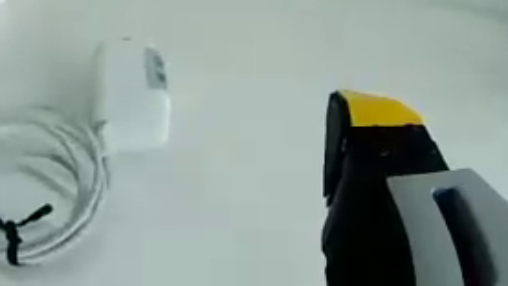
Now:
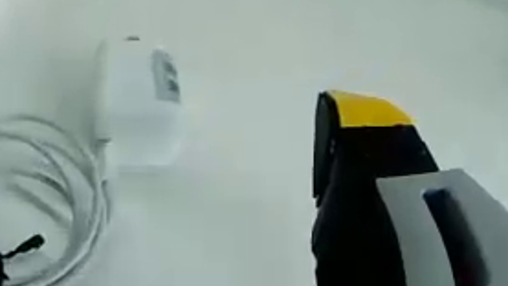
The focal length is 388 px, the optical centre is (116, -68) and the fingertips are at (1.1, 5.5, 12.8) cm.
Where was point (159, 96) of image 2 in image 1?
[150, 86]
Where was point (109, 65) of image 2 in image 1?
[106, 62]
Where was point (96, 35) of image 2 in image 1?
[94, 38]
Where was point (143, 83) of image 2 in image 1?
[137, 76]
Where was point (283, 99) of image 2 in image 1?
[278, 92]
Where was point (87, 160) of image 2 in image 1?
[89, 140]
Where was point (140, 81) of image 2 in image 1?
[134, 75]
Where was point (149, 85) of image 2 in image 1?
[141, 77]
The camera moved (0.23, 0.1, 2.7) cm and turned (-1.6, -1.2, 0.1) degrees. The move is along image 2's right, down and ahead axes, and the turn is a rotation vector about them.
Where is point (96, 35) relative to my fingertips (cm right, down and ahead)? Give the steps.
Same point in image 1: (94, 38)
Lens distortion: too large to triangulate
Depth ~ 23.3 cm
Right of the camera ~ -1.2 cm
Down from the camera ~ 6.4 cm
Offset = (right, down, depth) - fingertips = (-1.2, 6.4, 23.3) - (1.1, 5.5, 12.8) = (-2.3, 0.9, 10.5) cm
Between the fingers? no
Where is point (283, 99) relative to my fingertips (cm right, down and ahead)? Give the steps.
Same point in image 1: (278, 92)
Lens distortion: too large to triangulate
Depth ~ 17.0 cm
Right of the camera ~ 8.4 cm
Down from the camera ~ 8.5 cm
Offset = (right, down, depth) - fingertips = (8.4, 8.5, 17.0) - (1.1, 5.5, 12.8) = (7.3, 3.0, 4.2) cm
Between the fingers? no
